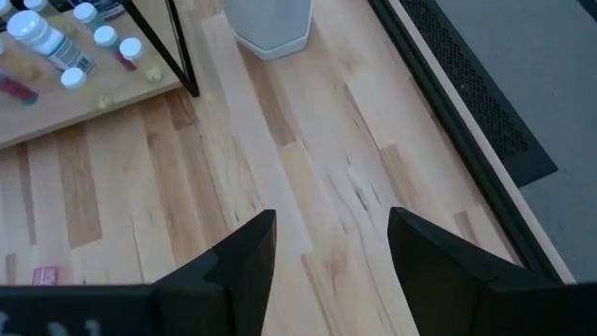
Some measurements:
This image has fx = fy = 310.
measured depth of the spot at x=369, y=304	14.3 in
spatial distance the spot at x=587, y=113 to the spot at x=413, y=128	54.4 in
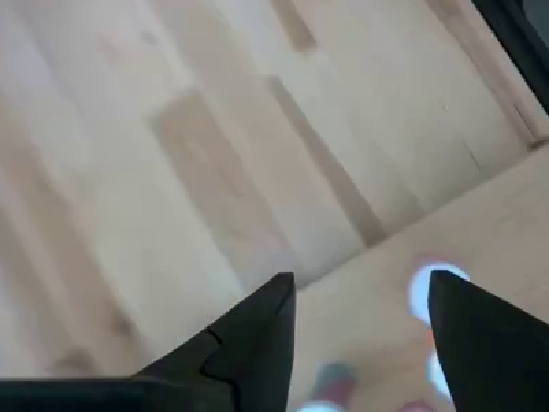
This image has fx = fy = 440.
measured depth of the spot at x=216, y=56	12.6 in
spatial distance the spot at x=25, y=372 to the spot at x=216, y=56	11.1 in
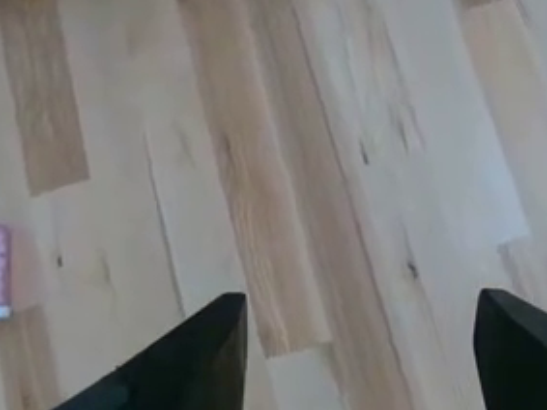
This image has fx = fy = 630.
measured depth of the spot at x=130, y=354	15.9 in
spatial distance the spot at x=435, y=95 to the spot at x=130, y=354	10.0 in
